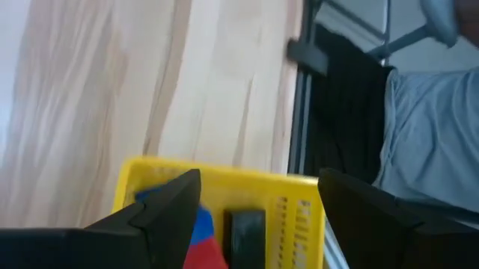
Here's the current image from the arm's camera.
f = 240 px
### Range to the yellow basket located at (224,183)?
I'd say 211 mm.

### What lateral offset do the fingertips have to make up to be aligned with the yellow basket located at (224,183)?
I'd say 25 mm left.

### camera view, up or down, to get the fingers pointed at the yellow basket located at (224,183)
Looks like down.

